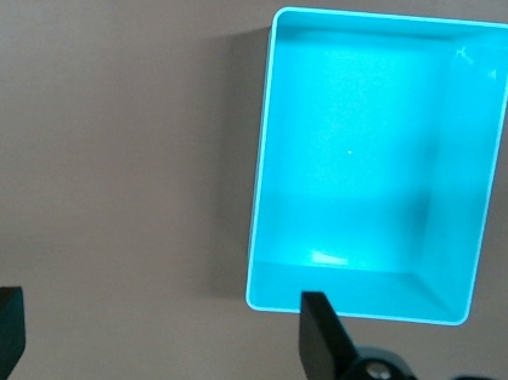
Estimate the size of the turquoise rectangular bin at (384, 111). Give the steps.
Real size ≈ 32.1 cm
Edges: (367, 317), (395, 16)
Size in pixels = √((395 − 367)² + (317 − 16)²) = 302 px
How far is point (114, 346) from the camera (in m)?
0.627
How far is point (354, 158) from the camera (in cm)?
57.8
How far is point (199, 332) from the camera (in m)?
0.621
